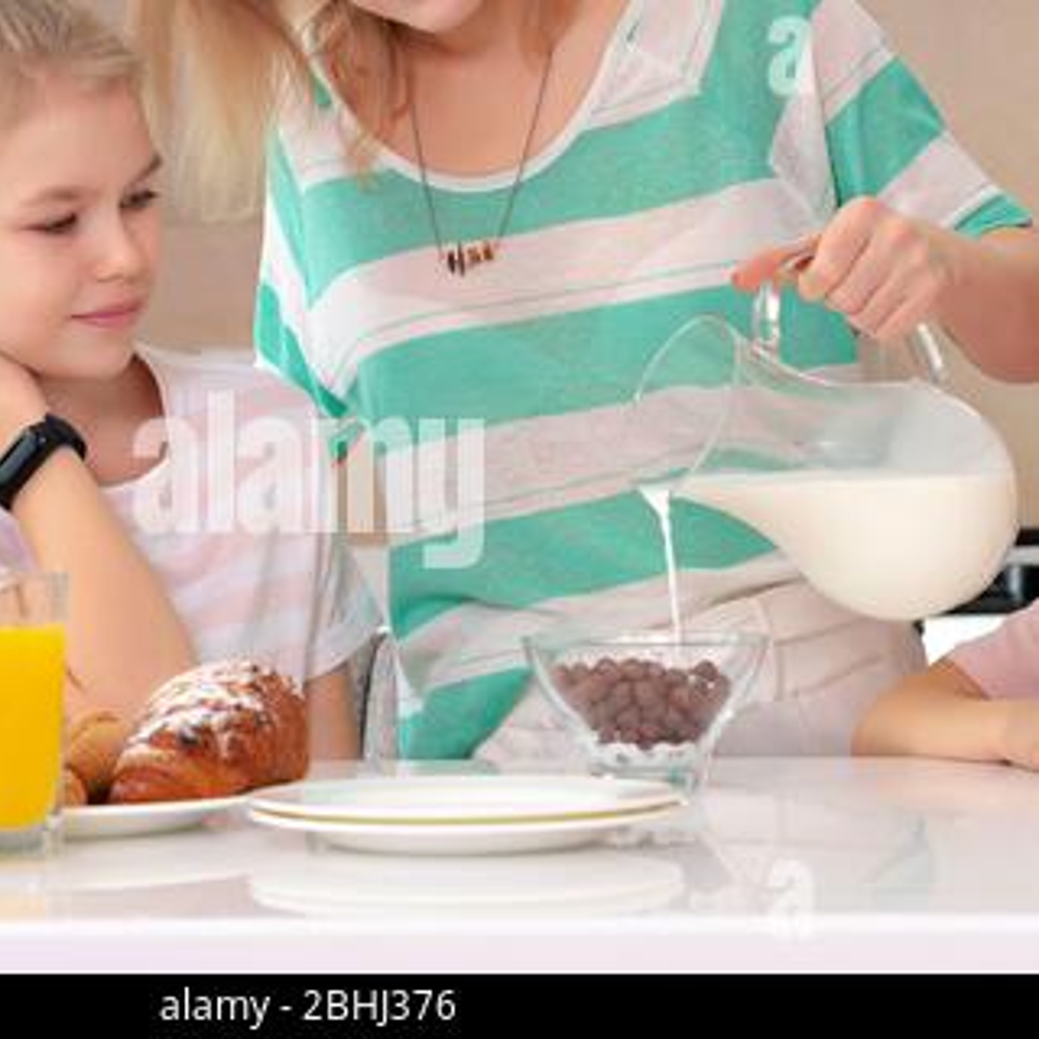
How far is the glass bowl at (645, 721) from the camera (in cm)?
248.0
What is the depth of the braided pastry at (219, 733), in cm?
243.5
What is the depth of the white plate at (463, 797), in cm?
235.4
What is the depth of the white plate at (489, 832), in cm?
227.9
